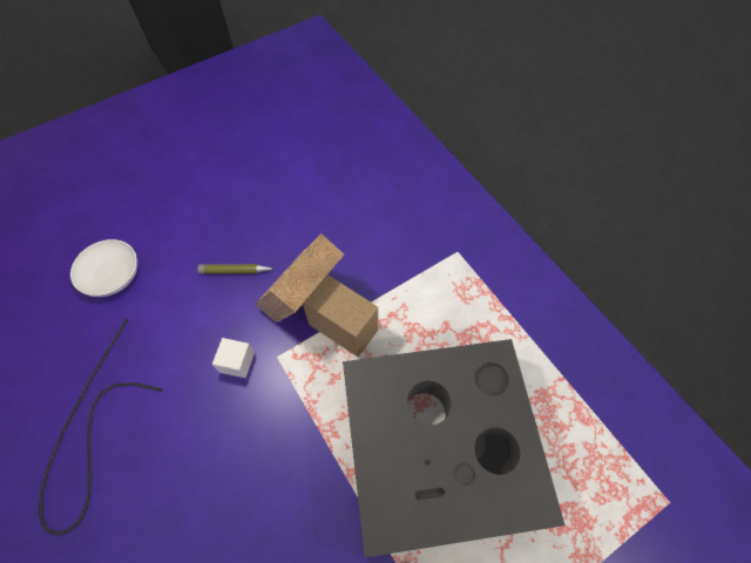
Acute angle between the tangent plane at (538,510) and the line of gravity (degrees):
90
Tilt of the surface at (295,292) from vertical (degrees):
63
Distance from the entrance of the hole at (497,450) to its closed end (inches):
1.9
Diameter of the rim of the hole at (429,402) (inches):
2.1
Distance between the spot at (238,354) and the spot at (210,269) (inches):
6.2
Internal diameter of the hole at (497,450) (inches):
2.0
